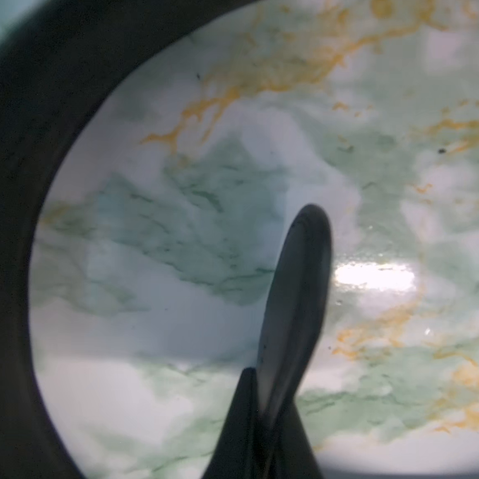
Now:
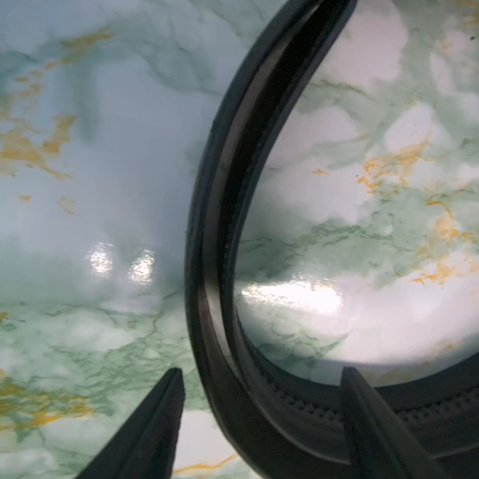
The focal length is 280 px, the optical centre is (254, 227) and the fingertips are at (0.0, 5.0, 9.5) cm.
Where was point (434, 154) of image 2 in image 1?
[433, 308]
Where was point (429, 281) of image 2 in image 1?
[457, 429]
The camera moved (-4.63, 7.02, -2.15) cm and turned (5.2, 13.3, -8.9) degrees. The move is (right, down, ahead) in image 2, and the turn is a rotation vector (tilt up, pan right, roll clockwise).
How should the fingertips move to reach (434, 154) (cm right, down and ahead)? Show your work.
Same point in image 1: (433, 308)
Lens distortion: small
Without the rotation = (433, 308) rotated by (-5.2, -13.3, 8.9) degrees = (341, 346)
Shift in y = 346 − 154 = 192 px
Pixels from centre = 346 − 227 = 119 px
Depth = (focal length × move down − pixels from centre × move ahead) ÷ shift = (280 × 7.02 − 119 × (-2.15)) ÷ 192 = (1965.6 − (-255.85)) ÷ 192 = 2221.45 ÷ 192 = 11.6 cm
Right of the camera ≈ 7.4 cm
Down from the camera ≈ -2.8 cm
Offset = (right, down, depth) − fingertips = (7.4, -2.8, 11.6) − (0.0, 5.0, 9.5) = (7.4, -7.8, 2.1) cm
Between the fingers? no
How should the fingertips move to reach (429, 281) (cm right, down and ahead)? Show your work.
Same point in image 1: (457, 429)
Lens distortion: small
Without the rotation = (457, 429) rotated by (-5.2, -13.3, 8.9) degrees = (349, 466)
Shift in y = 466 − 281 = 185 px
Pixels from centre = 466 − 227 = 239 px
Depth = (focal length × move down − pixels from centre × move ahead) ÷ shift = (280 × 7.02 − 239 × (-2.15)) ÷ 185 = (1965.6 − (-513.85)) ÷ 185 = 2479.45 ÷ 185 = 13.4 cm
Right of the camera ≈ 8.4 cm
Down from the camera ≈ 2.4 cm
Offset = (right, down, depth) − fingertips = (8.4, 2.4, 13.4) − (0.0, 5.0, 9.5) = (8.4, -2.6, 3.9) cm
Between the fingers? no
